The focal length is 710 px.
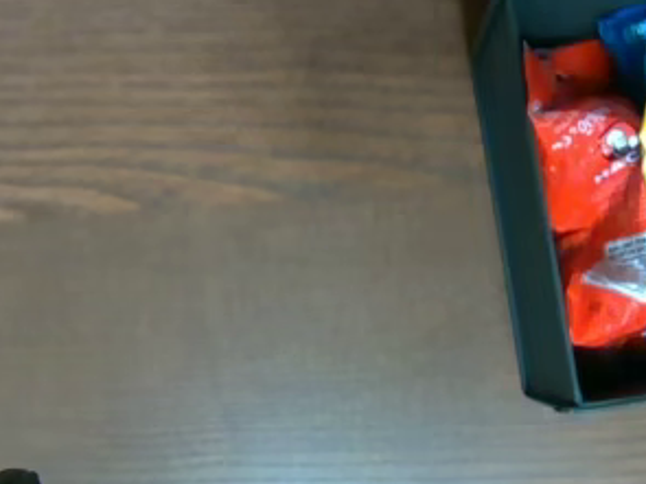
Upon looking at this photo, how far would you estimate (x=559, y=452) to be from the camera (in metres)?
0.349

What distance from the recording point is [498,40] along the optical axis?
31.6 cm

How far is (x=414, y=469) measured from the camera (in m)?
0.352

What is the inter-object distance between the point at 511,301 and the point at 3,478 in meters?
0.301

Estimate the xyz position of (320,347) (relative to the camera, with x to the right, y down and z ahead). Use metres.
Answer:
(0.000, 0.054, 0.362)

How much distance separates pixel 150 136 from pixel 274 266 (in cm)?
9.5

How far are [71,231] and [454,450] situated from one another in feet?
0.741

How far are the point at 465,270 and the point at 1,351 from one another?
0.240m

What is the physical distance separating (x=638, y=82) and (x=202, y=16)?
22.4 centimetres

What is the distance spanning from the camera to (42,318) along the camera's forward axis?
37.1cm

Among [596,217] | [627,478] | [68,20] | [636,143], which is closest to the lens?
[636,143]

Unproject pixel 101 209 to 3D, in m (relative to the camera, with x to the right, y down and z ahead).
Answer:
(-0.113, -0.017, 0.376)

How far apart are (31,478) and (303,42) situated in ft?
1.049

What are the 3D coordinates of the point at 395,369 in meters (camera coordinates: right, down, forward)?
(0.037, 0.065, 0.359)

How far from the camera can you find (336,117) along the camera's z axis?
376mm

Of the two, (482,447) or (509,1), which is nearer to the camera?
(509,1)

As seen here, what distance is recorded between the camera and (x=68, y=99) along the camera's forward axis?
0.384 m

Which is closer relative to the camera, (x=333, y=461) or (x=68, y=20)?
(x=333, y=461)

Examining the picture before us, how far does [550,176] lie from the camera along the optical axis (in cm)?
30.1

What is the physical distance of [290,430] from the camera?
0.358 m

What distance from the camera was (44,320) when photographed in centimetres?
37.1

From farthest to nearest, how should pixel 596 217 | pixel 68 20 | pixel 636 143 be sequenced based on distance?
pixel 68 20
pixel 596 217
pixel 636 143

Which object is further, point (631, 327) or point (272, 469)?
point (272, 469)
